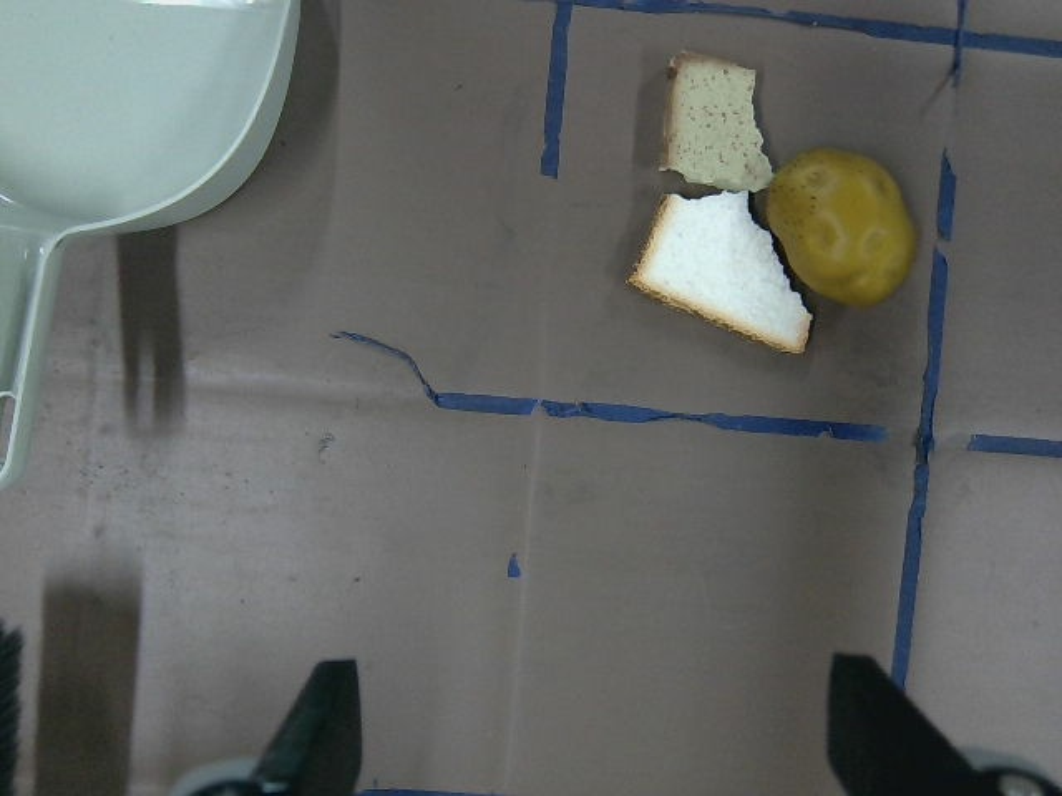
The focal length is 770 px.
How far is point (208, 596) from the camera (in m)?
0.451
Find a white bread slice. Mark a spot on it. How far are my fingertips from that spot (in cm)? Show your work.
Where the fingertips would meet: at (591, 675), depth: about 16.0 cm
White bread slice: at (709, 264), depth: about 43.9 cm
Forward = object depth - fingertip depth = 43.9 - 16.0 = 27.9 cm
Right of the fingertips: about 8.8 cm
Down from the fingertips: about -13.4 cm
Total distance = sqrt(forward^2 + right^2 + down^2) = sqrt(27.9^2 + 8.8^2 + (-13.4)^2) = 32.2 cm
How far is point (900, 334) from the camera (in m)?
0.460
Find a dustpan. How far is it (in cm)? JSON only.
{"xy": [141, 103], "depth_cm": 43.6}
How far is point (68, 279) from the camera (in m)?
0.441
